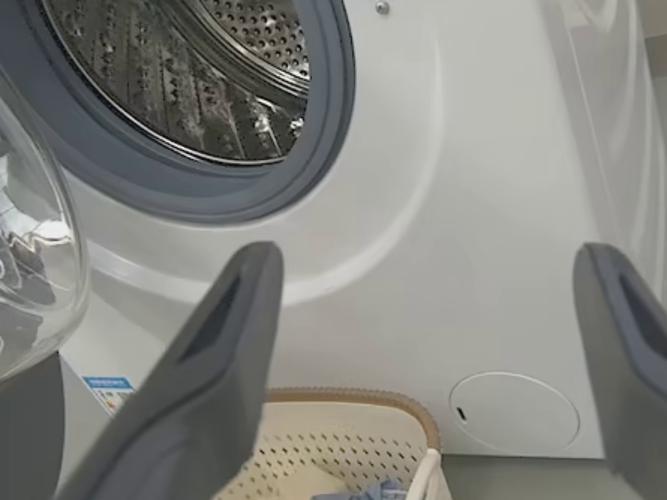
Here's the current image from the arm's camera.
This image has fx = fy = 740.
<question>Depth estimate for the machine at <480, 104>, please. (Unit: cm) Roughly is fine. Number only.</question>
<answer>41</answer>
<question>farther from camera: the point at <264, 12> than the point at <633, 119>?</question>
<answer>Yes</answer>
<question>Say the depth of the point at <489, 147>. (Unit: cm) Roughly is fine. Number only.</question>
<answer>43</answer>
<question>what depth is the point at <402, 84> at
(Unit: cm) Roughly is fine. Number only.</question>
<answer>44</answer>
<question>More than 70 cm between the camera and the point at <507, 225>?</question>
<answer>No</answer>
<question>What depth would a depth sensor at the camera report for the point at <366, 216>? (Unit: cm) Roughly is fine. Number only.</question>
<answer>52</answer>
